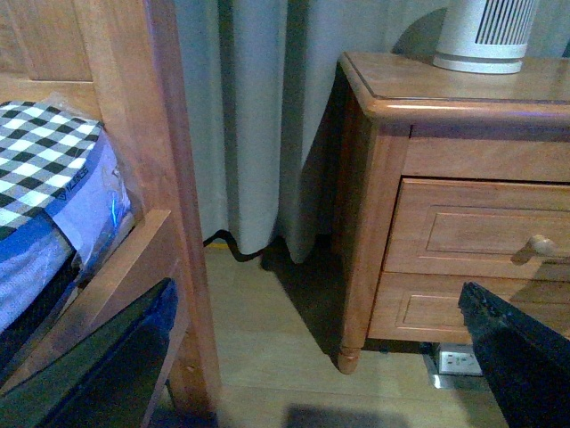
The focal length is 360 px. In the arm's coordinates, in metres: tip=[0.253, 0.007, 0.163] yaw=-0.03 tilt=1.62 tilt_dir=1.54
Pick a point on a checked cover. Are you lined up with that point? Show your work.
Checked cover: at (40, 160)
Spot straight below the gripper: below the picture
Offset right in the picture ≈ -0.182 m
Offset up in the picture ≈ 0.165 m
Picture right, in the arm's axes = (cos(yaw), sin(yaw)) = (cos(-0.03), sin(-0.03)) = (1.000, -0.030)
Picture up, in the arm's axes = (-sin(yaw), cos(yaw)) = (0.030, 1.000)
Move = offset right × picture right + offset up × picture up = -0.182 × (1.000, -0.030) + 0.165 × (0.030, 1.000) = (-0.177, 0.170) m
New position = tip + move = (0.253, 0.007) + (-0.177, 0.170) = (0.076, 0.177) m
Distance to move = √((-0.177)² + 0.170²) = 0.245 m
Lined up (within 0.02 m)? 0.245 ≥ 0.02, so no
